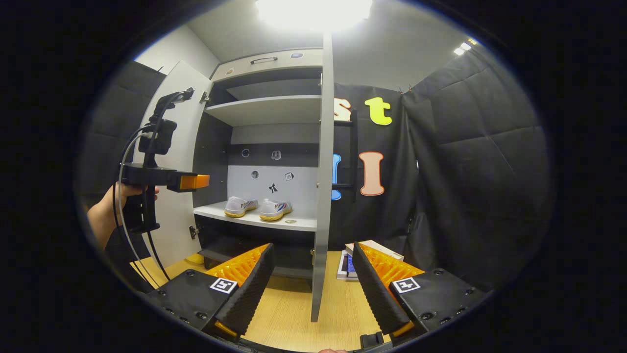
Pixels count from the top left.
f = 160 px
Next, the distance between the spot at pixel <386, 122> and the spot at pixel <224, 143>. In m, please. Round it.

1.04 m.

Depth of the spot at pixel <412, 151> from the viewer (m)? Round it.

0.93 m.

Depth to the spot at pixel <224, 174>, please. In m, please. Round it.

0.69 m.

ok so the spot at pixel <303, 242> and the spot at pixel <422, 225>, which one is further away from the camera in this shot

The spot at pixel <422, 225>.

how far apart the spot at pixel <224, 174> and the spot at pixel <289, 133>
In m, please. Round it.

0.40 m.

